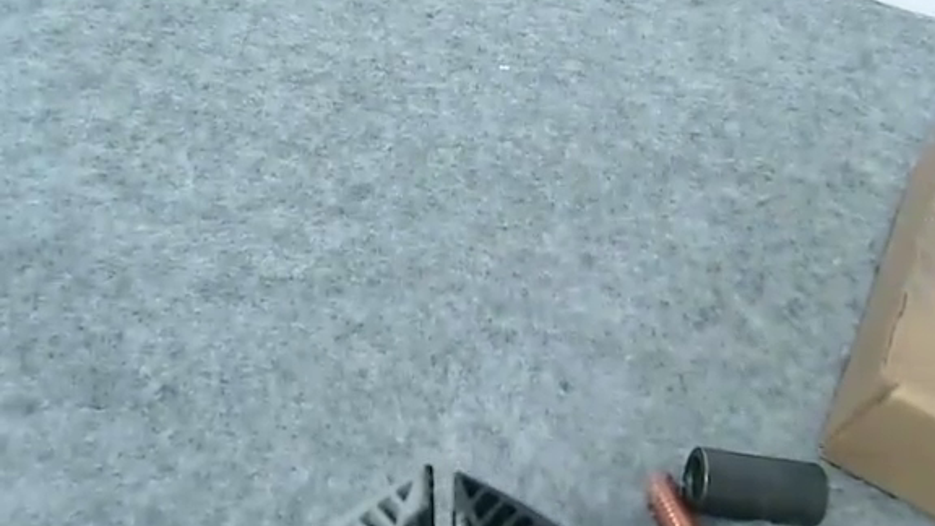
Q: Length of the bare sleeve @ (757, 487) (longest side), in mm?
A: Roughly 38 millimetres at its longest.
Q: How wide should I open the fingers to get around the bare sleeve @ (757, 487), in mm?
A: Maybe 17 millimetres.
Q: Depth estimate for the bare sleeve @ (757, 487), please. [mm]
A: 191 millimetres.
